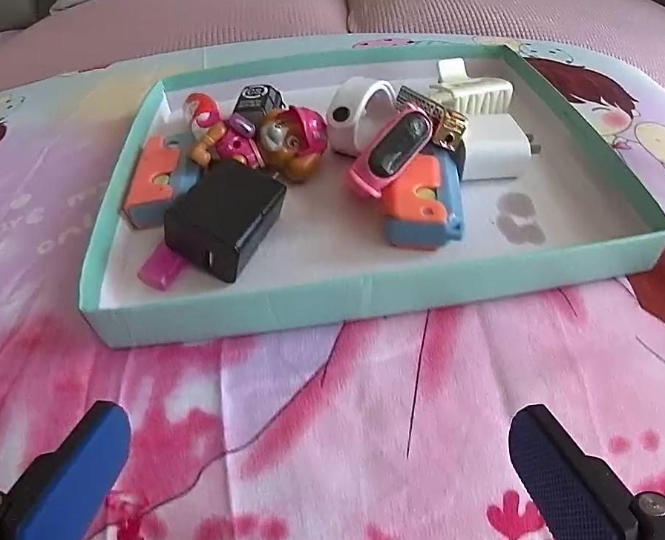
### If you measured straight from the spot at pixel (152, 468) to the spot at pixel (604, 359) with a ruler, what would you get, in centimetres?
19.6 cm

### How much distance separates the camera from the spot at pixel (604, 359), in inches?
7.0 in

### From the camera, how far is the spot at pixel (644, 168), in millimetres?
254 mm

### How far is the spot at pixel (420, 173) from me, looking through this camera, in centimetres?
23.0 cm

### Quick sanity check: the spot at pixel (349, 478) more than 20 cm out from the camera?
no

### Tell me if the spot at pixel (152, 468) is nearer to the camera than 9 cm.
no

